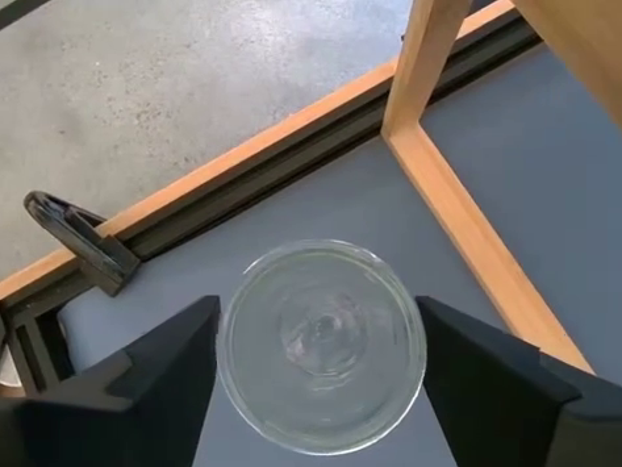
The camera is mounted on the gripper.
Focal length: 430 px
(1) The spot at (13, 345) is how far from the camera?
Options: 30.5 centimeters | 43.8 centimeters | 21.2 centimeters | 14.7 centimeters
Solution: 21.2 centimeters
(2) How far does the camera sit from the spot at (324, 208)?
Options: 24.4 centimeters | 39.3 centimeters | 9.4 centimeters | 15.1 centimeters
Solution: 24.4 centimeters
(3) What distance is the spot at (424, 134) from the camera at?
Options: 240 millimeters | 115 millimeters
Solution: 240 millimeters
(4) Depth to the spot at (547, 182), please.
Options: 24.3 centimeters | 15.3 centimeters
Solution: 24.3 centimeters
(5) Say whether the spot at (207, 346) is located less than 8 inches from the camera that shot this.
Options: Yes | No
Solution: Yes
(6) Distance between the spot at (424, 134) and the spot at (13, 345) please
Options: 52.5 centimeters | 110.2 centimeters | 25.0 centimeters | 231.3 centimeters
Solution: 25.0 centimeters
